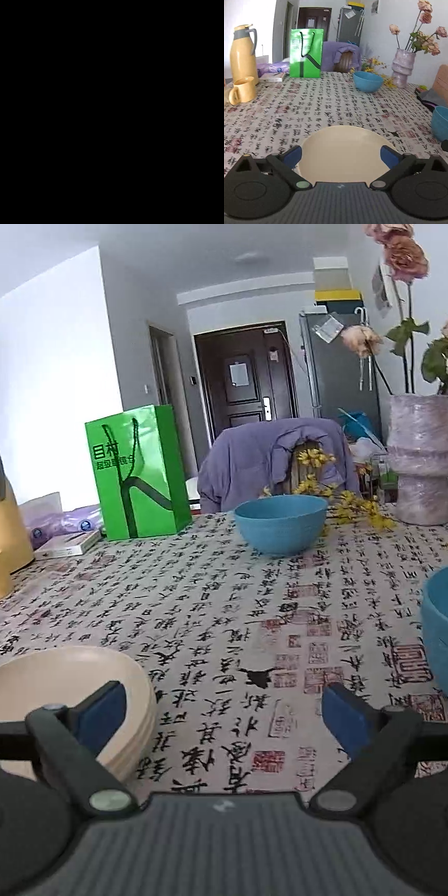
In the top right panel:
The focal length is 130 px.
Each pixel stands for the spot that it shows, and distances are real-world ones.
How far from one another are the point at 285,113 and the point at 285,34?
13.041ft

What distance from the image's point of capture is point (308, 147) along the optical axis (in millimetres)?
247

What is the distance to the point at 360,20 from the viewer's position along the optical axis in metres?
2.527

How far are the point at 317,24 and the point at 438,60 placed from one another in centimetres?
457.6

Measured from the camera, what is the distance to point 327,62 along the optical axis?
1260mm

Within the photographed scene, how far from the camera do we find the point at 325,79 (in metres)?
0.679

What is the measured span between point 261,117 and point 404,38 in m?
1.505

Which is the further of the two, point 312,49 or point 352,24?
point 352,24

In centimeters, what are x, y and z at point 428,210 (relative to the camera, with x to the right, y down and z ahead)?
(3.8, 4.1, 3.1)

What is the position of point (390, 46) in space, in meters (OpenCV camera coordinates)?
(0.711, -0.884, 1.463)

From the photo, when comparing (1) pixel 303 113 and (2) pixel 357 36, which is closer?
(1) pixel 303 113

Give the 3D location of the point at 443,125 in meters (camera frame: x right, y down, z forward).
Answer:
(0.327, 0.038, 0.295)

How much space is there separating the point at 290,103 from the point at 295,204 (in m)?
0.428

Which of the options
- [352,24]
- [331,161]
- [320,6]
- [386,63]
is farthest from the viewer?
[320,6]

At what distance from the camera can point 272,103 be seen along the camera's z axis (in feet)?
1.410

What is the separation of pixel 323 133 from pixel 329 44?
1202mm

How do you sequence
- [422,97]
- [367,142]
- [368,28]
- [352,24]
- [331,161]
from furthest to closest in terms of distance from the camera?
[352,24], [368,28], [422,97], [367,142], [331,161]

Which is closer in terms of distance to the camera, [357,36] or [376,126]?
[376,126]

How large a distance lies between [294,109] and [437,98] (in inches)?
26.52

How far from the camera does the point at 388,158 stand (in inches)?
4.48

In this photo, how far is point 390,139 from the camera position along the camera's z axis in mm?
337

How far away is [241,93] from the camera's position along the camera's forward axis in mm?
395

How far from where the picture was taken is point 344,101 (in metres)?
0.488
